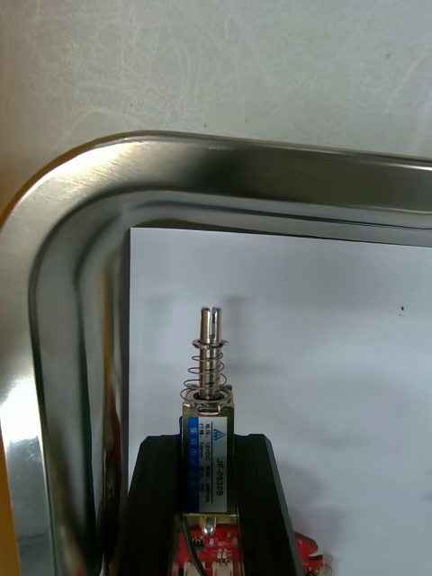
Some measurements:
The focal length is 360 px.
Tell me: point 291,355 or point 321,52, which is nearer the camera? Reply in plain English.

Point 321,52, it seems.

Does point 76,110 fall at a range of less than 20 cm from the camera?

yes

Please report how much more distance separates the camera from point 303,105 than from point 260,200. Reply in plain English.

It's 2.1 cm farther away.

Point 400,257 vs point 57,320, which is nearer the lens? Reply in plain English.

Point 57,320 sits closer.

How much is the distance from point 291,355 to point 260,200? Reply in plain English.

That's roughly 6.5 cm.

